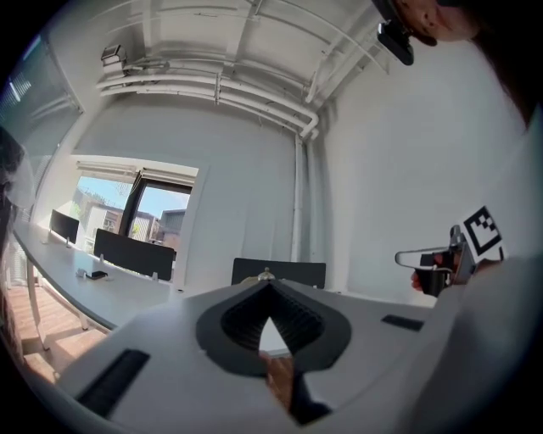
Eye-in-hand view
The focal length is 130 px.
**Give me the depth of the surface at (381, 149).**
936 mm

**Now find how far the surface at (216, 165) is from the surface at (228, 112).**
916 mm

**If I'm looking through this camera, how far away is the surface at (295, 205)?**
1350 mm

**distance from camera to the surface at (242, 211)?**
1189 mm

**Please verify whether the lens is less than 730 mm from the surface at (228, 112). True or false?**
false

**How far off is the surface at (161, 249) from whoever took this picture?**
702 mm

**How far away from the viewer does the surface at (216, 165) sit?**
1183 mm

